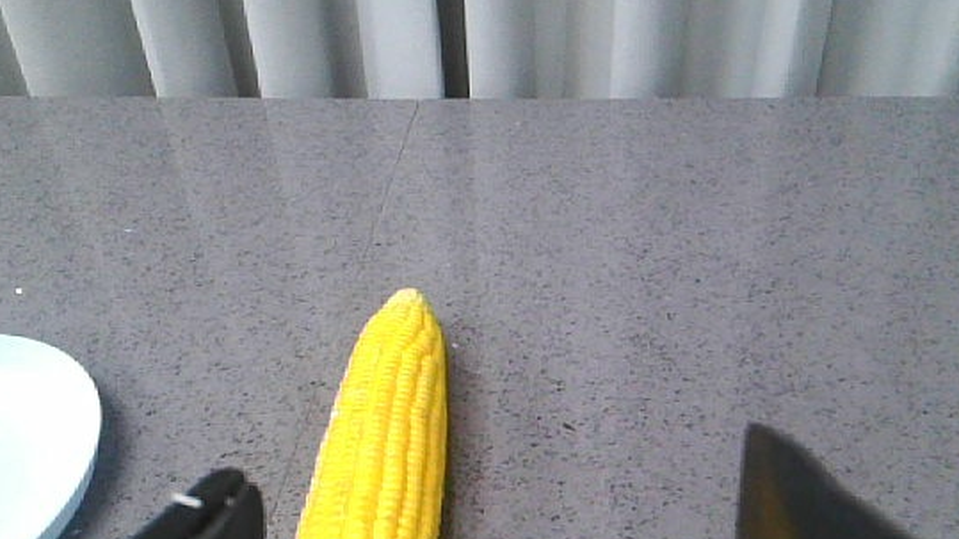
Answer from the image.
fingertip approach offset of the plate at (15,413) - 26.9 cm
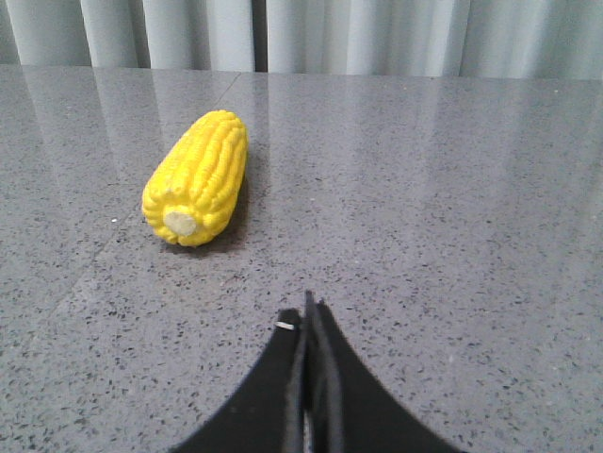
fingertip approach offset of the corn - 14.1 cm
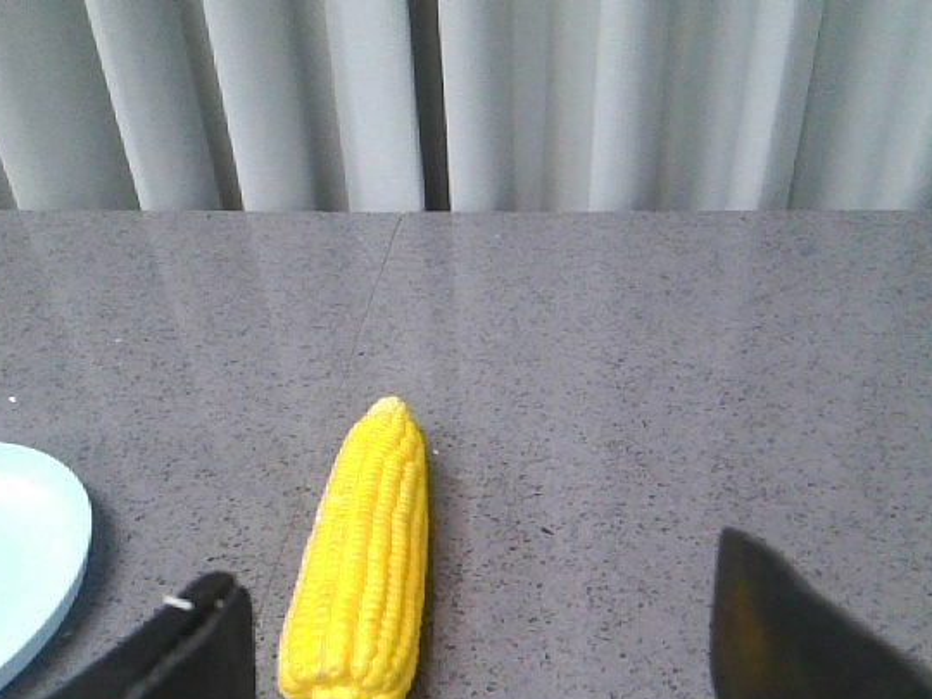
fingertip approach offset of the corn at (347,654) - 15.0 cm
